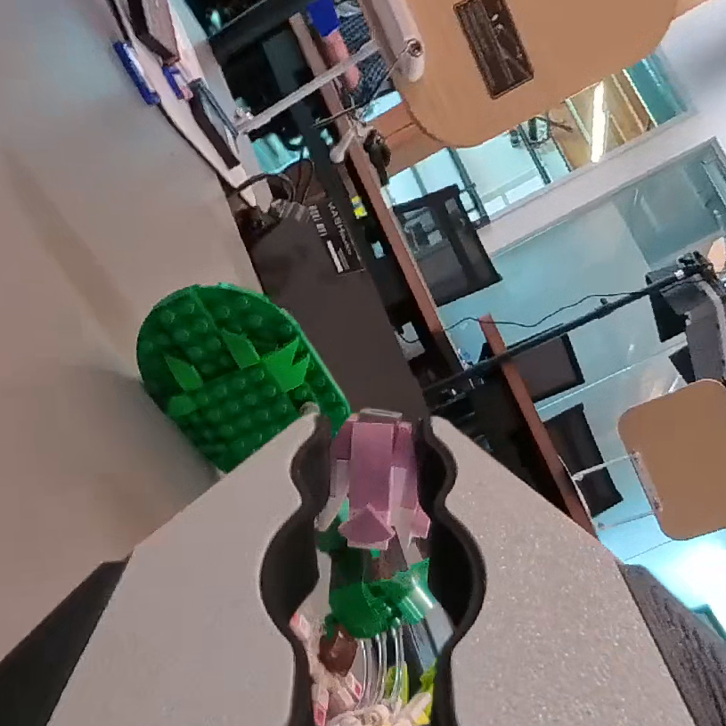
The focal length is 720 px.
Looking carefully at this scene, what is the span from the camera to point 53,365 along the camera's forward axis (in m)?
0.225

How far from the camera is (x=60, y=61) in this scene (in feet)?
1.208

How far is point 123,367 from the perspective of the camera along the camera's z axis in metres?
0.268

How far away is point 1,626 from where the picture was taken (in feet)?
0.490

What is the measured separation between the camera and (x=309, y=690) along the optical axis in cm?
7.3

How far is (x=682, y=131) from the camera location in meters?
4.106

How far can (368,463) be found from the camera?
135 mm
